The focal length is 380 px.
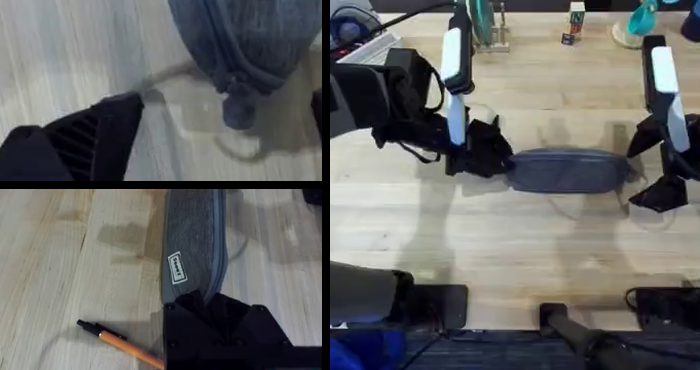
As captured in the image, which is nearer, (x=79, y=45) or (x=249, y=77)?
(x=249, y=77)

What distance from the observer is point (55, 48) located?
0.26 meters

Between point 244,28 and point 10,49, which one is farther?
point 10,49

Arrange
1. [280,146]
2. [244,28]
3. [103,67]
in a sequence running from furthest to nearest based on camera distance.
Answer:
[103,67] → [280,146] → [244,28]

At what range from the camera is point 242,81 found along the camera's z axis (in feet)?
0.54

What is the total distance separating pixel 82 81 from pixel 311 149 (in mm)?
151

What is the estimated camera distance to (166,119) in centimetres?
24.3

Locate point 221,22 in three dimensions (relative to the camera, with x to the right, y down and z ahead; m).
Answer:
(0.023, -0.026, 0.140)

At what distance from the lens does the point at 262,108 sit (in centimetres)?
22.3

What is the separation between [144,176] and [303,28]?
14.5cm

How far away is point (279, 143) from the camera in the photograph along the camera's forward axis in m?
0.22

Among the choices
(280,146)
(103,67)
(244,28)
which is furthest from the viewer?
(103,67)

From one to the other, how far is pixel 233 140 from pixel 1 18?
0.17m

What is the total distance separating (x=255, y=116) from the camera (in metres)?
0.23

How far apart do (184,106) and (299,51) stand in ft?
0.29

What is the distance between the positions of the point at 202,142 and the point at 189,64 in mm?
50

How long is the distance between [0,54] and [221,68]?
170mm

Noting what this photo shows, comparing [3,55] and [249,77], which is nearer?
[249,77]

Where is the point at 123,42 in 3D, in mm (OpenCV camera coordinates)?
(-22, -30, 242)

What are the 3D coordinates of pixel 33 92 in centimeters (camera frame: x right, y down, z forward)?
(-8.3, 0.1, 26.8)

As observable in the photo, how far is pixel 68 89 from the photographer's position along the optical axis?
0.26 m

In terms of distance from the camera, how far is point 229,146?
9.21 inches

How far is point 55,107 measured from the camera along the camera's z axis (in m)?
0.27
